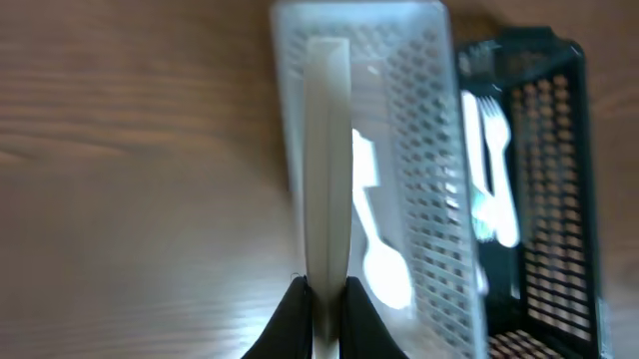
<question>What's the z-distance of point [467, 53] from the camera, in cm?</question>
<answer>About 27.8 cm</answer>
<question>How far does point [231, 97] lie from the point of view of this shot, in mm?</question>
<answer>About 291 mm</answer>
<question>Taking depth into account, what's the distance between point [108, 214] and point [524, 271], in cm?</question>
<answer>About 40.5 cm</answer>
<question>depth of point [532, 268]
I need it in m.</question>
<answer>About 0.331 m</answer>
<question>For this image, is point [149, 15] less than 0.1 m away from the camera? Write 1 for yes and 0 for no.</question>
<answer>0</answer>
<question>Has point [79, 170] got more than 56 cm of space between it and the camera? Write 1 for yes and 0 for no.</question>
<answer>0</answer>
